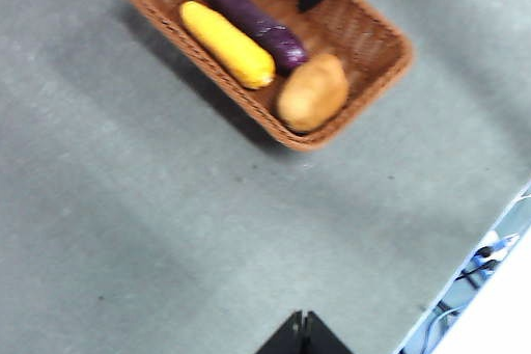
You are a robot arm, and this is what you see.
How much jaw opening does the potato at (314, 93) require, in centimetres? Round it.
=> That'd be about 9cm.
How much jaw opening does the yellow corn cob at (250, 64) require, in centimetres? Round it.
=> That'd be about 4cm.
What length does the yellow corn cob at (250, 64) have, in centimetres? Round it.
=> Approximately 14cm.
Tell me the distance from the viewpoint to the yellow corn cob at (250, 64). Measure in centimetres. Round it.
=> Roughly 53cm from the viewpoint.
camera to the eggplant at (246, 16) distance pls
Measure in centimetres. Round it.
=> Looks like 55cm.
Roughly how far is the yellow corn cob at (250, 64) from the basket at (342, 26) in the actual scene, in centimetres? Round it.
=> Just about 13cm.
